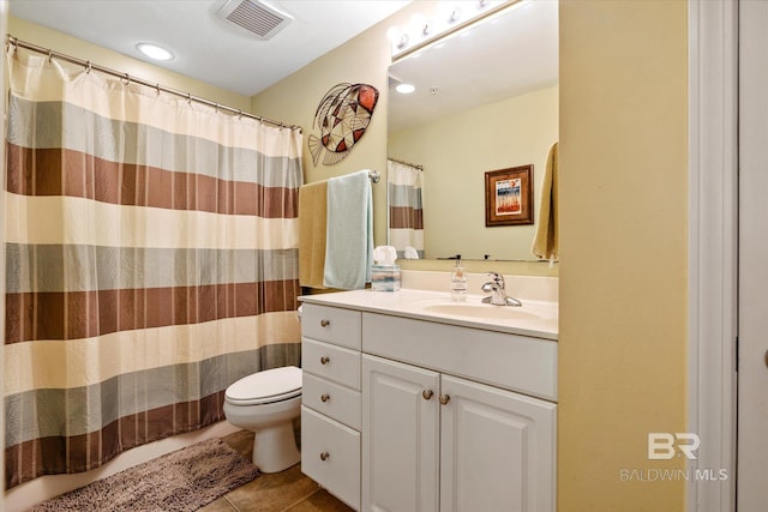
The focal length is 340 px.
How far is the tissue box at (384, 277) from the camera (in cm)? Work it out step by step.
Edges: (371, 277), (400, 277)
Real span ≈ 14.4 cm
Apparent span = 400 - 371 = 29 px
Depth = focal length * real span / apparent span = 340 * 14.4 / 29 = 168.8 cm
